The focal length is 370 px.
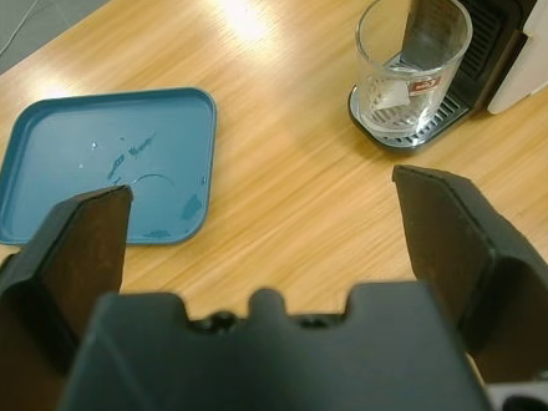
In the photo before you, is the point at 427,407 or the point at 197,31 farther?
the point at 197,31

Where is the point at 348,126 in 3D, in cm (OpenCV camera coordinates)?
(7.0, -7.5, 35.3)

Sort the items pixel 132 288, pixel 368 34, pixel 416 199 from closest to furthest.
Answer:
1. pixel 416 199
2. pixel 368 34
3. pixel 132 288

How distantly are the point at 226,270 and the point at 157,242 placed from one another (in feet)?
0.234

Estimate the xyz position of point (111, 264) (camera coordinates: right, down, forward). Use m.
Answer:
(-0.047, 0.017, 0.106)

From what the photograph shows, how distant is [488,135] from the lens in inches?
12.87

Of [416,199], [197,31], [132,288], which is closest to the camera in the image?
[416,199]

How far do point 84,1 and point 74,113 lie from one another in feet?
5.230

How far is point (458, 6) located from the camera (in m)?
0.239

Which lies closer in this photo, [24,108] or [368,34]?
[368,34]

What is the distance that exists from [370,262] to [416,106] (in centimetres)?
12.5

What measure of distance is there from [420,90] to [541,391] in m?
0.238

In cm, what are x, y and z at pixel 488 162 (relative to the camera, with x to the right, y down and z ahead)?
(18.1, -3.6, 31.8)

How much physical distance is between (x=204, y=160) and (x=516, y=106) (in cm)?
28.6

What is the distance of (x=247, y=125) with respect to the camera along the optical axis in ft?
1.222

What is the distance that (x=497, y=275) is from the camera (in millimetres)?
77

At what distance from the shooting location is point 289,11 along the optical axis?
415 millimetres

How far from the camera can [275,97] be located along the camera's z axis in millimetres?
378

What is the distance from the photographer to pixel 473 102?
1.001ft

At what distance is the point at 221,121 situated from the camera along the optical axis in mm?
380

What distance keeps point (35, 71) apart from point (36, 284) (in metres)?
0.485

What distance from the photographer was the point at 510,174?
31.2 centimetres

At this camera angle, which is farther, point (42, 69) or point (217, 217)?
point (42, 69)
